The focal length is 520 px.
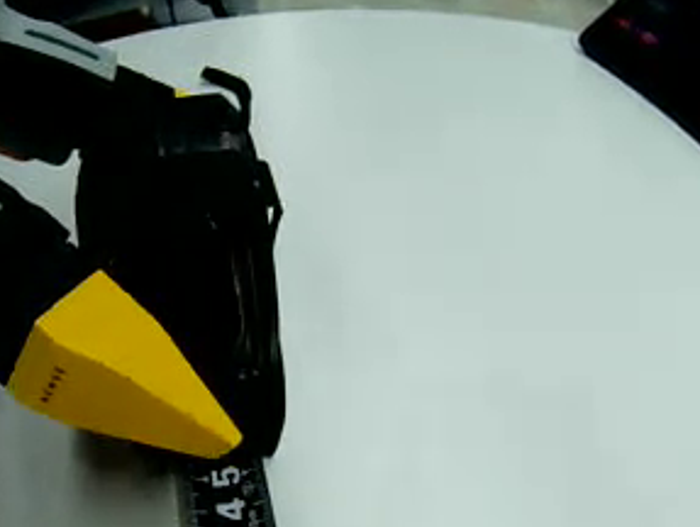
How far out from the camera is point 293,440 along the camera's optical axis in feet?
0.503

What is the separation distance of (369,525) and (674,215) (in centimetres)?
24.4

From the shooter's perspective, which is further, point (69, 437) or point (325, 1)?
point (325, 1)

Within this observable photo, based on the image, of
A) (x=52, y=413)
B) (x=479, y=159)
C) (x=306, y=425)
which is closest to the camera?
(x=52, y=413)

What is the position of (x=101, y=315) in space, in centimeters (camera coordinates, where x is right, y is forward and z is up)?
(-5.1, 9.7, -1.0)

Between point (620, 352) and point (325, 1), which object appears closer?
point (620, 352)

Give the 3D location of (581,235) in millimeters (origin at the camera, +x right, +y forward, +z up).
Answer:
(111, 232, 18)

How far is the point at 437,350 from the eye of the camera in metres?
0.180

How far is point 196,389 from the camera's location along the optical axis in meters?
0.106

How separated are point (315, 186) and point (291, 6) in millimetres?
2562

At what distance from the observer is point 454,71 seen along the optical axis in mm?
359

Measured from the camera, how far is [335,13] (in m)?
0.454

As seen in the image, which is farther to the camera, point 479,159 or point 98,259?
point 479,159

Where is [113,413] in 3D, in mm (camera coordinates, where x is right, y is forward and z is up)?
(-50, 97, -31)

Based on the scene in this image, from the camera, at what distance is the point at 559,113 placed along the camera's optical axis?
1.071 feet

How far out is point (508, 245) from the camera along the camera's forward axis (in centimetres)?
22.1

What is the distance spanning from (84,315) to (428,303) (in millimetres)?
131

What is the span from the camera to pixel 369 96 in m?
0.319

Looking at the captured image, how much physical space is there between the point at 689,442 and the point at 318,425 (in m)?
0.143

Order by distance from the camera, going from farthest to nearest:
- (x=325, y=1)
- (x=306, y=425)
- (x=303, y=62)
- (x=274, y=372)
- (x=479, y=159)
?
(x=325, y=1) > (x=303, y=62) > (x=479, y=159) > (x=306, y=425) > (x=274, y=372)

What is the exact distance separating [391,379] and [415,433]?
2.1 cm

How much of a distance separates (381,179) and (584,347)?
0.122m

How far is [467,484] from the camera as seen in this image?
14.6 cm
